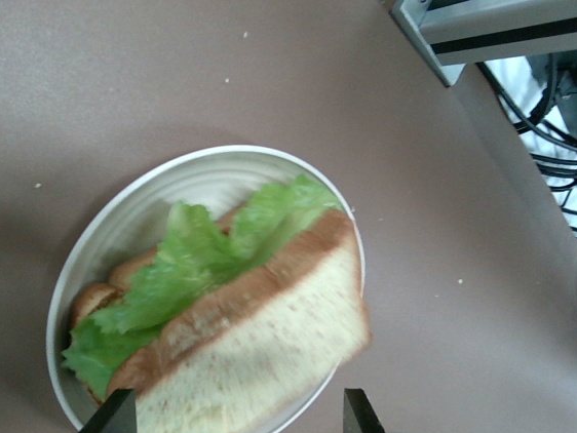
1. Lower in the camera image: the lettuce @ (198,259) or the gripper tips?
The gripper tips are lower in the camera image.
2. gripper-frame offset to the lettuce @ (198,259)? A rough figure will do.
You'd move 22mm left, 55mm up and 33mm forward.
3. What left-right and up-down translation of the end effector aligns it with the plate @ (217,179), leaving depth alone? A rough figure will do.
Correction is 17mm left and 97mm up.
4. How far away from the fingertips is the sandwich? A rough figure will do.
That's about 37mm.
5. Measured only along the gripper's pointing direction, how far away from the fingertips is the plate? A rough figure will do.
I'd say 66mm.
